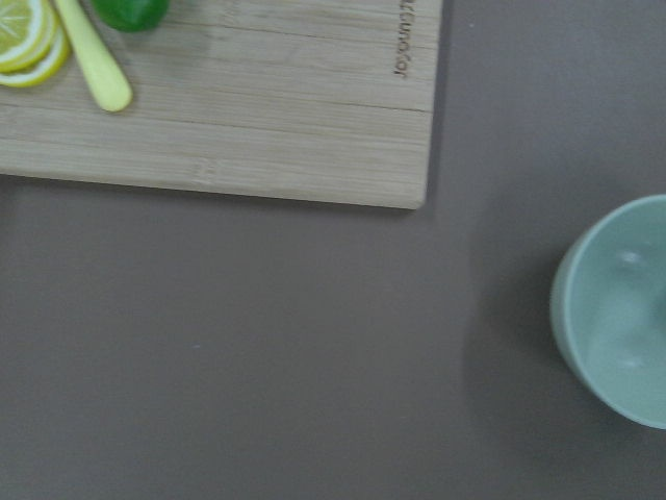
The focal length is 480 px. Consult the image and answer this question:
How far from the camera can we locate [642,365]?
326 millimetres

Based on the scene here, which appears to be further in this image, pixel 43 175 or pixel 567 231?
pixel 567 231

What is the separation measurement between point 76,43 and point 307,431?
0.291 m

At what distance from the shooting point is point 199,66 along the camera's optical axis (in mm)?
320

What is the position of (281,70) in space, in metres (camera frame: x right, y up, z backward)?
(-0.035, 0.121, -0.322)

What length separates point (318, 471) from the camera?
1.023ft

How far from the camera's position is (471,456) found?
318mm

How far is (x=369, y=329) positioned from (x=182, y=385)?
12.7 centimetres

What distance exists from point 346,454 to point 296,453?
3.2cm

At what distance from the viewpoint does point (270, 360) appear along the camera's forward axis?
0.317 metres

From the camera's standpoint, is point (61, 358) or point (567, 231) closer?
point (61, 358)

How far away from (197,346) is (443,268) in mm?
172

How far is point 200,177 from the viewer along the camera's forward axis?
314 millimetres

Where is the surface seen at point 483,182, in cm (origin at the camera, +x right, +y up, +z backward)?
(10.4, 4.9, -33.5)

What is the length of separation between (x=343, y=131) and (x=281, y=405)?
18.4 cm

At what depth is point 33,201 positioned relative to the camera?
0.319 metres

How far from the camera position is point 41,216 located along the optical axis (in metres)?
0.318

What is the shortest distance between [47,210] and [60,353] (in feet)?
0.308

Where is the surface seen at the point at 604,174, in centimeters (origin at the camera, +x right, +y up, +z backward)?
(19.1, 5.5, -34.1)

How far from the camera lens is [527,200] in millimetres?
336
